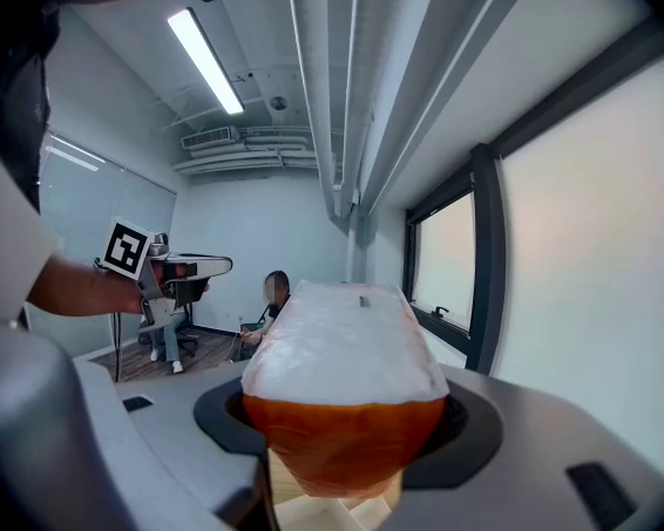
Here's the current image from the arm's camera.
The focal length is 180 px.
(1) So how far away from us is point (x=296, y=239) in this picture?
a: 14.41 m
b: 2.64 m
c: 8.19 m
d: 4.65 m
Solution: b
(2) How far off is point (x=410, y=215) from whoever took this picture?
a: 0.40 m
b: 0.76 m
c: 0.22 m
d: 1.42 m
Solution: d
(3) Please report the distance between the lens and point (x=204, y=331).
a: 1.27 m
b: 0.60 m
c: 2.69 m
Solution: c
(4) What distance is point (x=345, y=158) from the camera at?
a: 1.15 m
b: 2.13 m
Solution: a
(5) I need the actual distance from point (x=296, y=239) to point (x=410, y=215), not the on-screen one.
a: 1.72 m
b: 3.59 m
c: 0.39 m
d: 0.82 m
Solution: a
